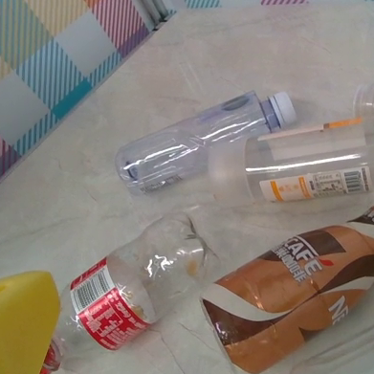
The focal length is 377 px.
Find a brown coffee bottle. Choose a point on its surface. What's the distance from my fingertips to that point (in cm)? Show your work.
Where the fingertips would meet: at (243, 288), depth ≈ 9.3 cm
Brown coffee bottle: at (319, 284), depth ≈ 21.8 cm
Ahead = object depth − fingertip depth = 21.8 − 9.3 = 12.5 cm
Right of the fingertips ≈ 4.6 cm
Down from the fingertips ≈ 4.5 cm
Straight-line distance = √(ahead² + right² + down²) = √(12.5² + 4.6² + 4.5²) = 14.1 cm
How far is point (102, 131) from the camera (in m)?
0.513
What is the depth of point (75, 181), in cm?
45.6
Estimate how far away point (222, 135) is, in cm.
35.5
